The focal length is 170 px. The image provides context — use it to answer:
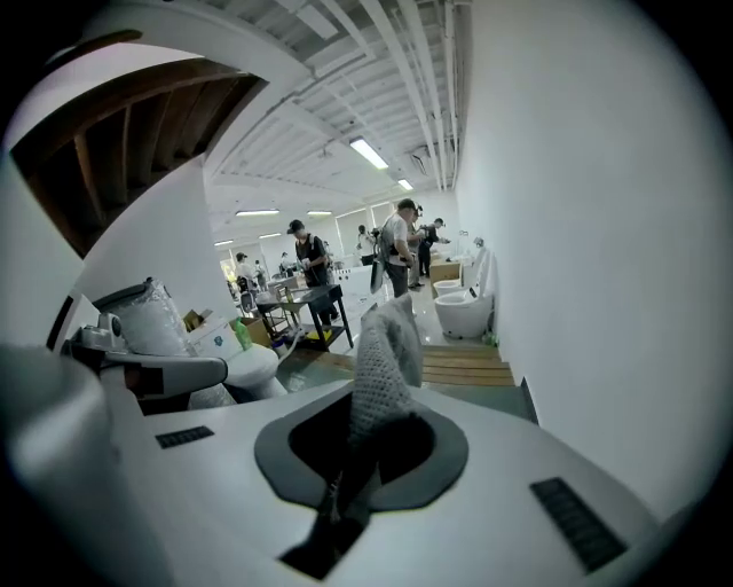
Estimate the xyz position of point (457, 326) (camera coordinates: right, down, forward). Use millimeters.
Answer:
(1020, 336, 1796)

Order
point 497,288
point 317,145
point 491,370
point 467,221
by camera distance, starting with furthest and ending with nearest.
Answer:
point 467,221
point 317,145
point 497,288
point 491,370

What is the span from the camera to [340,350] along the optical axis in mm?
2114

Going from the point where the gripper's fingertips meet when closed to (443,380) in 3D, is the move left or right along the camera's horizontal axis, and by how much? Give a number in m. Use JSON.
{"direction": "right", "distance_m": 0.577}

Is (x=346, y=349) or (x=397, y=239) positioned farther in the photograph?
(x=346, y=349)

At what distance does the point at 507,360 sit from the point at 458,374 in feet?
1.481

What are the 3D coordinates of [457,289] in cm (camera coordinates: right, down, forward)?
(124.4, -9.0, 220.4)

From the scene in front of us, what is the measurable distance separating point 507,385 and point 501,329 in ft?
1.961

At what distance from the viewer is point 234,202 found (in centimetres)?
292.1

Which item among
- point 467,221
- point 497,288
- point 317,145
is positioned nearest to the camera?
point 497,288

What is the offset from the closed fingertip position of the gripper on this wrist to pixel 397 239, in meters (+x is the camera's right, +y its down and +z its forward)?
(0.332, -0.637, 1.604)

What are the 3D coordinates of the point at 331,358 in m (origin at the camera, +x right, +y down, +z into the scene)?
(-0.323, 0.579, 1.548)

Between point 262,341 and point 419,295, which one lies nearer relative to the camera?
point 262,341

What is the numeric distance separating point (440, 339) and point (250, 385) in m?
1.841

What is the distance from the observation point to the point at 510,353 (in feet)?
3.565

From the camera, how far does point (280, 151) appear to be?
1.905 meters

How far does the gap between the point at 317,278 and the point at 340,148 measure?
6.856 ft

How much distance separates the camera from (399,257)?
1.892 metres

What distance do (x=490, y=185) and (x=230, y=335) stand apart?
2.518 meters

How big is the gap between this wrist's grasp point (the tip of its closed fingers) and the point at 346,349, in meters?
2.124

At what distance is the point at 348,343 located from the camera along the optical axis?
7.363ft

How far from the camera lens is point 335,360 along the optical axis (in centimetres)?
150.0

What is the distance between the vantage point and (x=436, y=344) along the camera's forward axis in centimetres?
180.4

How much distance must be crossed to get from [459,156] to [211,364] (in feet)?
11.934

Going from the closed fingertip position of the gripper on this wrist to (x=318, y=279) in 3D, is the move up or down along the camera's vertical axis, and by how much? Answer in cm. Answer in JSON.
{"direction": "up", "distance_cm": 26.7}

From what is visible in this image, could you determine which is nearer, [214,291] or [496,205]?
[496,205]

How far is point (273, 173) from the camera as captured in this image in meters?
2.442
